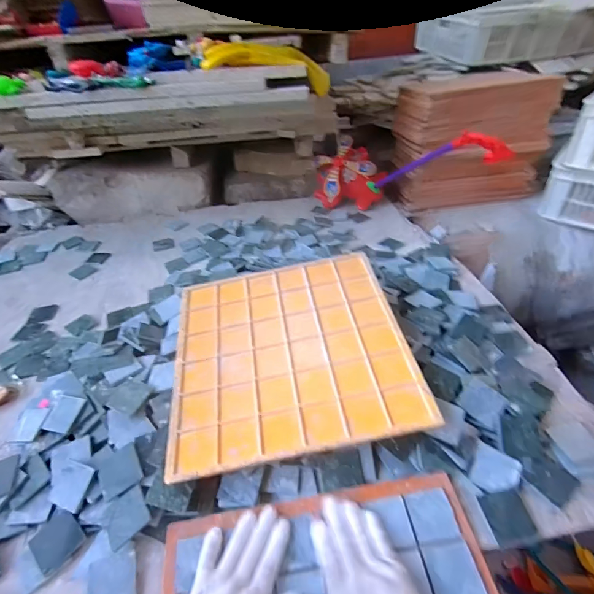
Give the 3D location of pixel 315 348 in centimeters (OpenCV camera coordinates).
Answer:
(2.7, 7.5, 51.8)

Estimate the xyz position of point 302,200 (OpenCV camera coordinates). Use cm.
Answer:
(1.7, -31.4, 115.3)

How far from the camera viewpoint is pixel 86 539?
431mm

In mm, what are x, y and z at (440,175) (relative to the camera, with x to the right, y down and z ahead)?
(449, -382, 1107)

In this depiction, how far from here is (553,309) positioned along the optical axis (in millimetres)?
946

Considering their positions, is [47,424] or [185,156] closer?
[47,424]

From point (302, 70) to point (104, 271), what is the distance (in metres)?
0.664

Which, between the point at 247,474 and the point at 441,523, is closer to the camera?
the point at 441,523

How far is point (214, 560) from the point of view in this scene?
0.382 meters

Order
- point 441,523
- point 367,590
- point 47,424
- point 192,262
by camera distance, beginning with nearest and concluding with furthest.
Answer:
point 367,590 < point 441,523 < point 47,424 < point 192,262

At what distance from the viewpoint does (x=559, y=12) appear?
1.084 m

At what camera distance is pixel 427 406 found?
0.428m

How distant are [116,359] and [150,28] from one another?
2.407ft

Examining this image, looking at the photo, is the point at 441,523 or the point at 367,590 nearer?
the point at 367,590

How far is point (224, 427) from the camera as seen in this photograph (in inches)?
18.00

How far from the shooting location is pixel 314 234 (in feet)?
3.051

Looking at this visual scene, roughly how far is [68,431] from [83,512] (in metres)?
0.121

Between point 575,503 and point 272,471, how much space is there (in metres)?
0.353

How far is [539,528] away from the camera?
1.277 ft

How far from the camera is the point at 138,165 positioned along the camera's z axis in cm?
105.1

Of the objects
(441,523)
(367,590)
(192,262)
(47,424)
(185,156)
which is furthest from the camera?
(185,156)

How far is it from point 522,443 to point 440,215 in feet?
2.427

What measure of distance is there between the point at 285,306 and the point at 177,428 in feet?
0.788
